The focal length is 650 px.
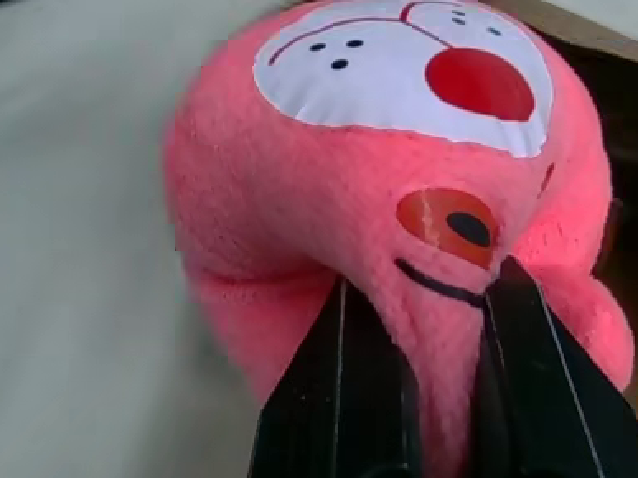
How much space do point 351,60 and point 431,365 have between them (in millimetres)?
49

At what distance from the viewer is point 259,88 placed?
97mm

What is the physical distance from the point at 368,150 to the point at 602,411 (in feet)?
0.122

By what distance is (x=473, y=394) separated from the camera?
0.064 m

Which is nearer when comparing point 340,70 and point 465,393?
point 465,393

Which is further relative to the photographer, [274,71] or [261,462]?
[274,71]

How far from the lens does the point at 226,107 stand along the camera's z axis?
3.87 inches

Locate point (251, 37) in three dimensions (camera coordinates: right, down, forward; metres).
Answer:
(-0.012, -0.035, 0.114)

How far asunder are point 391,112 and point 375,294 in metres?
0.025

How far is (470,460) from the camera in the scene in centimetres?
6.4

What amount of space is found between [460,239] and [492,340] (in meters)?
0.012

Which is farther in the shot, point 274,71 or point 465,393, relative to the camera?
point 274,71

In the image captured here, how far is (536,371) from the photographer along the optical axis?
61mm

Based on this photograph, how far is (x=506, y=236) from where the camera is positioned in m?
0.076

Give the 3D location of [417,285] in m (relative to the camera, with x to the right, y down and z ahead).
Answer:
(0.010, 0.005, 0.066)

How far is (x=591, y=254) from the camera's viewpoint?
0.108 meters

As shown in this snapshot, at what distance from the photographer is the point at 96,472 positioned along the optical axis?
20.5 centimetres

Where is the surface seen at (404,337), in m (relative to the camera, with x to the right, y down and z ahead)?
(0.009, 0.010, 0.065)

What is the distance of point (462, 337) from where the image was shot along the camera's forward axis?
0.065 m

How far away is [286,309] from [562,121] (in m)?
0.052
